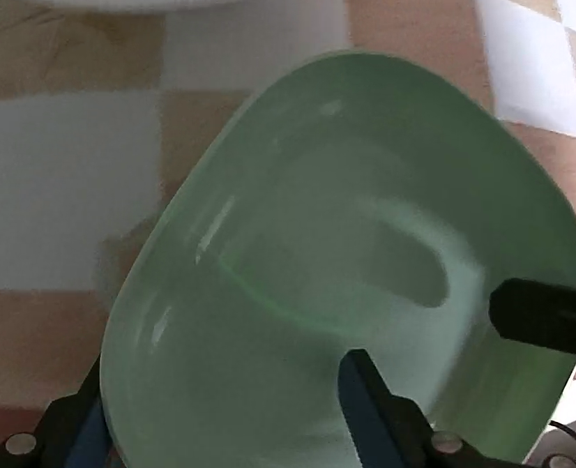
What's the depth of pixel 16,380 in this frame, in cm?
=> 12.0 cm.
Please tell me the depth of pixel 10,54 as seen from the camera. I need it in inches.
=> 4.6 in.
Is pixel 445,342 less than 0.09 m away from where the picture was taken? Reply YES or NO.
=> NO.
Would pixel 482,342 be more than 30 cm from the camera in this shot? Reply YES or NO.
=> NO.
